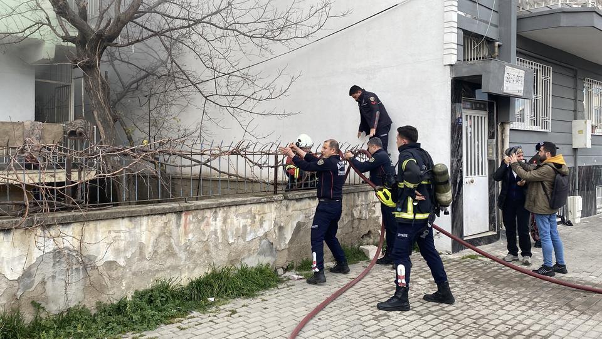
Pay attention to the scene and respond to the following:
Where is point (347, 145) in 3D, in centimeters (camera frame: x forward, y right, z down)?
(951, 97, -49)

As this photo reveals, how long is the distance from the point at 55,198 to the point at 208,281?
1.97m

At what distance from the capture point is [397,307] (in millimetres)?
5145

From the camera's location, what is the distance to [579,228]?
10.4 meters

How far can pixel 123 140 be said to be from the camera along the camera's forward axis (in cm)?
1338

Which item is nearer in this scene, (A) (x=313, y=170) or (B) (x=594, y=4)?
(A) (x=313, y=170)

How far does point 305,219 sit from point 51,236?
348 cm

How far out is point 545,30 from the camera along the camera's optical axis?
30.1ft

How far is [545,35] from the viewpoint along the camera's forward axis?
9586 millimetres

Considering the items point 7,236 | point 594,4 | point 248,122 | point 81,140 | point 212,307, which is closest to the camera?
point 7,236

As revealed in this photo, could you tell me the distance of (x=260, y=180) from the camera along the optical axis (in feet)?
22.5

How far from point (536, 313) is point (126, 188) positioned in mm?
4983

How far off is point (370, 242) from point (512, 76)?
3763 mm

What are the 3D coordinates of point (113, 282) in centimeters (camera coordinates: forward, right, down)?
(479, -195, 117)

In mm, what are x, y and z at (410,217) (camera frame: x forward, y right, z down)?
(5180, 1232, 536)

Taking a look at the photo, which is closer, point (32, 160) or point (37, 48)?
point (32, 160)

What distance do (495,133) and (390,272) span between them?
393 cm

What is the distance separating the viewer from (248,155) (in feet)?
20.9

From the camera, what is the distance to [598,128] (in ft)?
42.7

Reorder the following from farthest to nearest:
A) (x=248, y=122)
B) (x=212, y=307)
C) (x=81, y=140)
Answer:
(x=248, y=122) → (x=81, y=140) → (x=212, y=307)

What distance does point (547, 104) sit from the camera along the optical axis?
10570 mm

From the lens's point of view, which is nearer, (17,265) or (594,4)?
(17,265)

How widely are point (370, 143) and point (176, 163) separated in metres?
2.73
